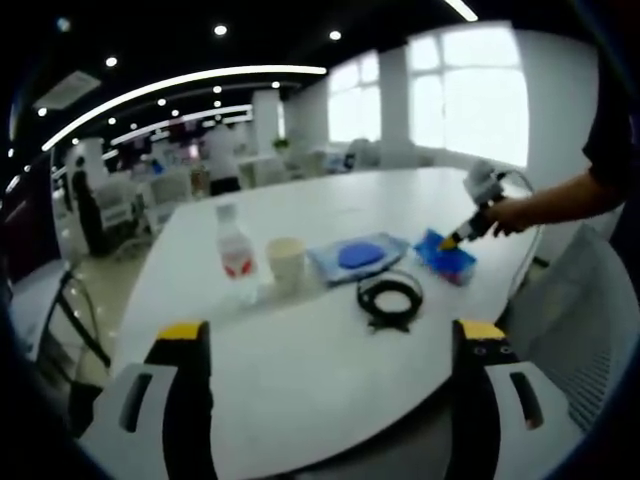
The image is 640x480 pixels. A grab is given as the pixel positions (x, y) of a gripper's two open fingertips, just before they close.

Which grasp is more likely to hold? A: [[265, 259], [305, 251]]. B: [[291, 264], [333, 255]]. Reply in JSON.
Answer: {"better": "A", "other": "finger_hits_object"}

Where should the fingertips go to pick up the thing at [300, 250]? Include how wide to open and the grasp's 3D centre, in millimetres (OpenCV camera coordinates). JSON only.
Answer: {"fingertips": [[265, 266], [307, 256]], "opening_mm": 78, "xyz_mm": [-72, 47, 370]}

